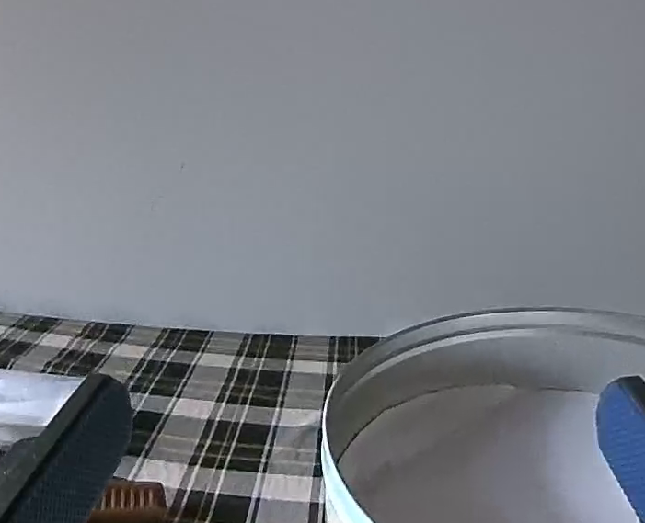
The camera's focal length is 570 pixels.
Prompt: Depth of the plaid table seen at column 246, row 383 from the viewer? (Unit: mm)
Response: approx. 384 mm

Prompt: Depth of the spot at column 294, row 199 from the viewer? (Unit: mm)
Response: approx. 438 mm

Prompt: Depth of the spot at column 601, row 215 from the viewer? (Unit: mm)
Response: approx. 433 mm

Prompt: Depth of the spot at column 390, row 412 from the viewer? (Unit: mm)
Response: approx. 315 mm

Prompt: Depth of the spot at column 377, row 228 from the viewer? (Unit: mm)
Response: approx. 442 mm

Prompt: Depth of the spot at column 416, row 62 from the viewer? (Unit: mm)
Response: approx. 403 mm

